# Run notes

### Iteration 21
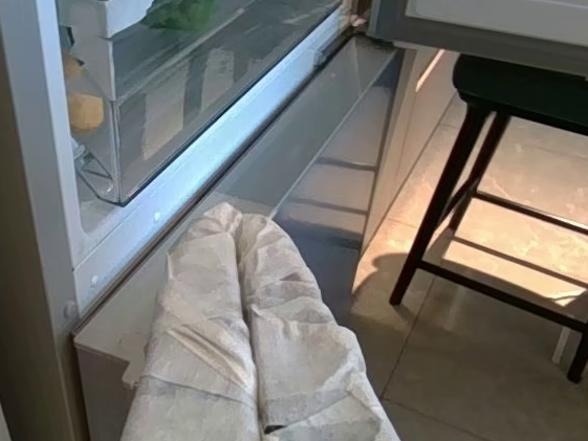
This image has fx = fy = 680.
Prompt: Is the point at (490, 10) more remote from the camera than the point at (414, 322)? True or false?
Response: false

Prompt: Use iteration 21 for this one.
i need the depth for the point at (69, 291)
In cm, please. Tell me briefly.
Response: 42cm from the camera.


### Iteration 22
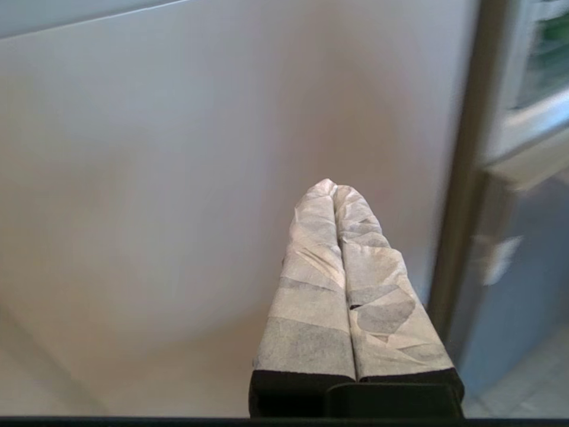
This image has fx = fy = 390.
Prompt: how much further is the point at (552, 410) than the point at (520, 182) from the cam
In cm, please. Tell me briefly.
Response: About 45cm.

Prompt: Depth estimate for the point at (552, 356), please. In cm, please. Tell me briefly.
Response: The point at (552, 356) sits about 106cm away.

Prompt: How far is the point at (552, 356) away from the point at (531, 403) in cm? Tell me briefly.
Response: Looks like 17cm.

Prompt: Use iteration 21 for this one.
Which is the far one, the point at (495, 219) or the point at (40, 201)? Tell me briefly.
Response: That's the point at (495, 219).

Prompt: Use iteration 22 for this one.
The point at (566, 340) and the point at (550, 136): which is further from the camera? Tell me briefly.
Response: The point at (566, 340) is farther.

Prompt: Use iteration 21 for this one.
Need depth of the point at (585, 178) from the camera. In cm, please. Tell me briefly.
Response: The depth is 209cm.

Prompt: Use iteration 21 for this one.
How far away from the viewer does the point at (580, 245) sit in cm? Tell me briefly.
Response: Estimated at 181cm.

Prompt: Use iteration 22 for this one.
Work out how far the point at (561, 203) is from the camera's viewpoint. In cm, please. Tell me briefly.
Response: Roughly 58cm.

